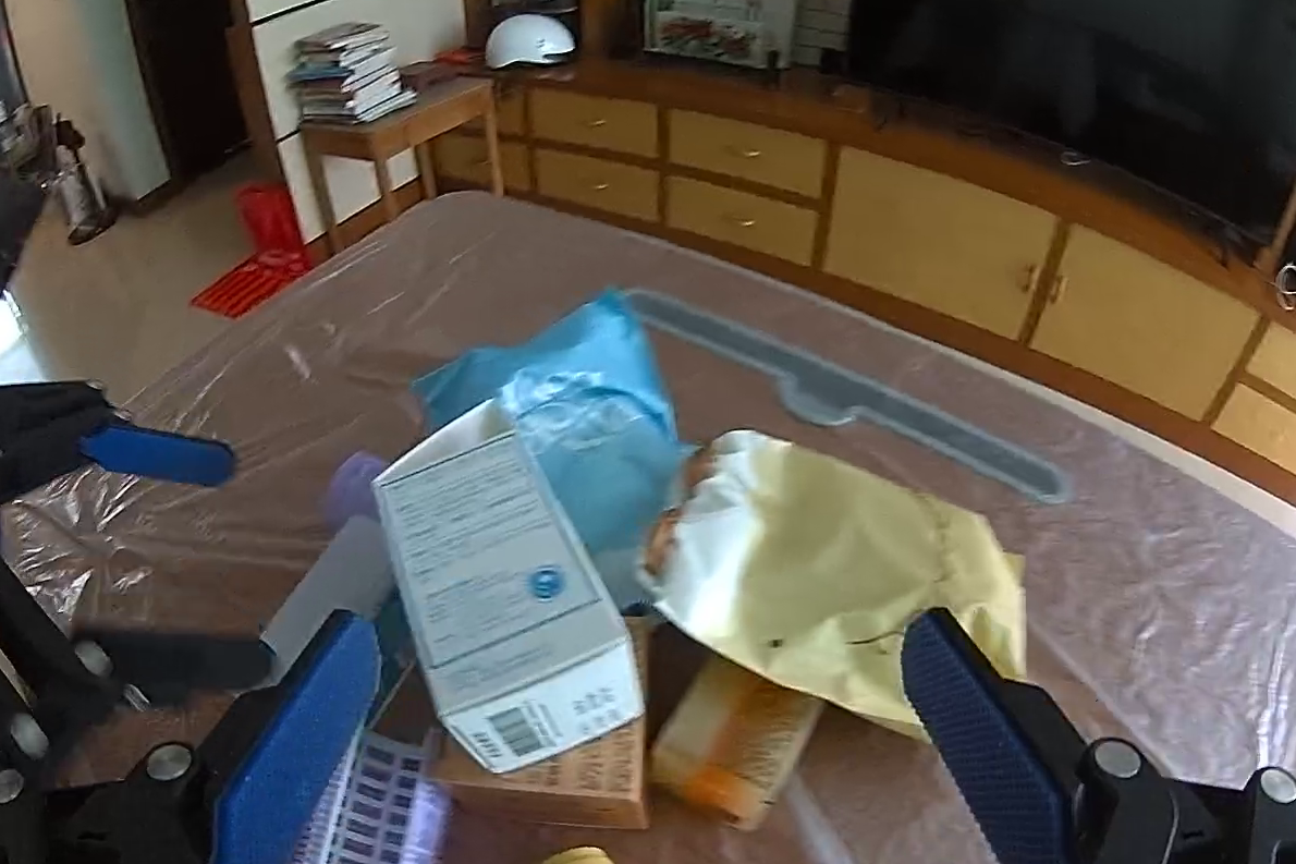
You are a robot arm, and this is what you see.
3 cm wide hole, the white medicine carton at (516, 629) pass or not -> no
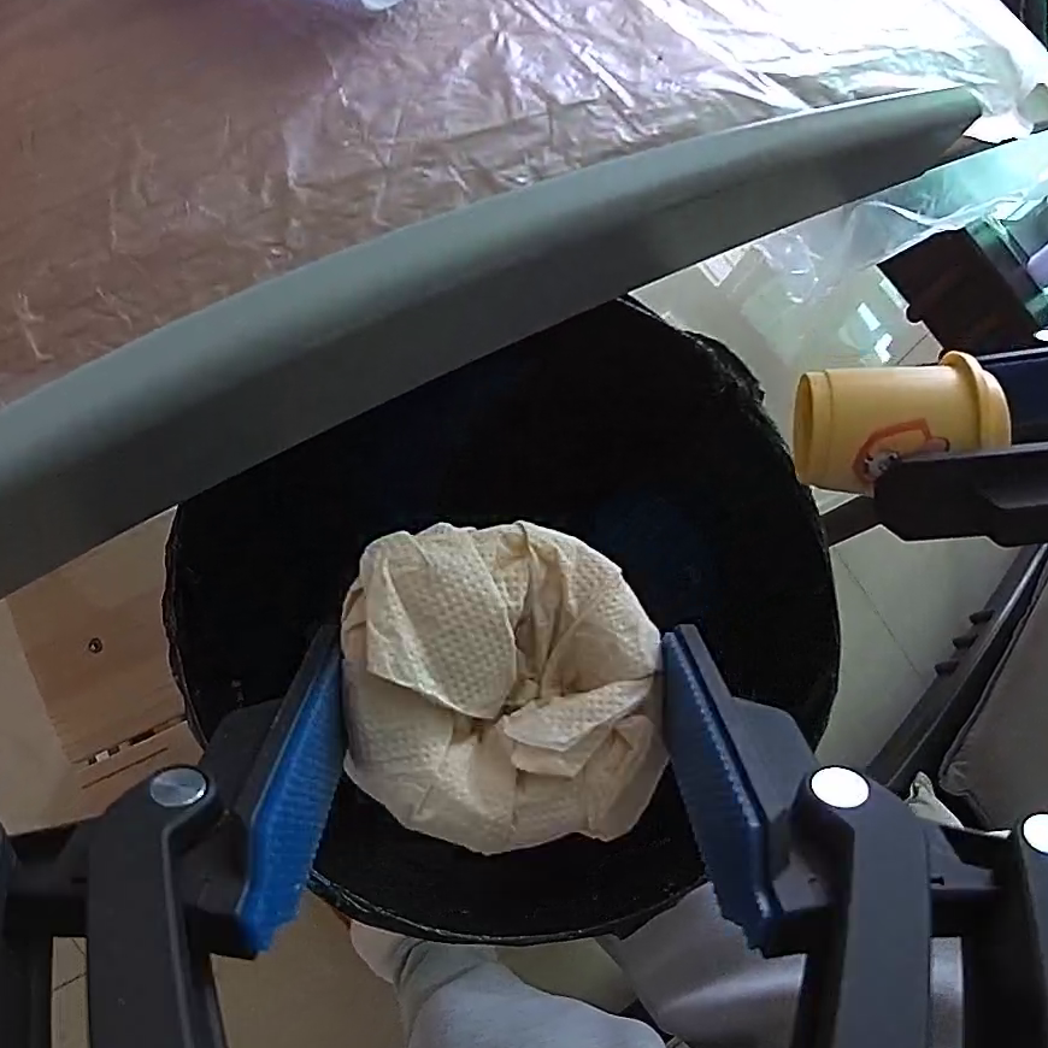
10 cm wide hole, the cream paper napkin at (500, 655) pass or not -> yes
